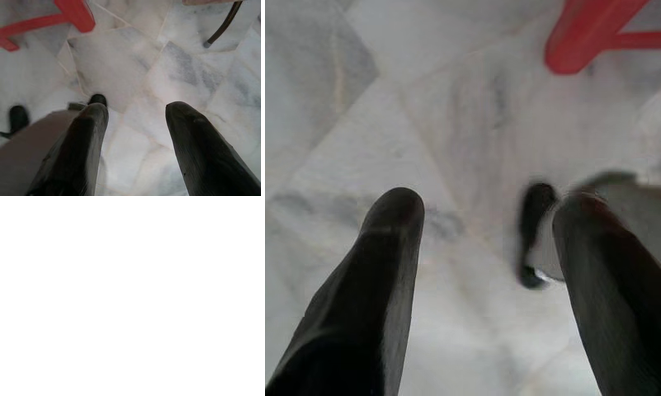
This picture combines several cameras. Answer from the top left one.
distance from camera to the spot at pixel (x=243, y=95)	26.7in
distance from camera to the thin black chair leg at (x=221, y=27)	21.4in
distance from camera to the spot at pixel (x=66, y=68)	24.5in
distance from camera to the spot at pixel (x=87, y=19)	21.5in
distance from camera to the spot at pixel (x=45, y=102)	24.7in
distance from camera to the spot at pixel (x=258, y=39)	26.0in
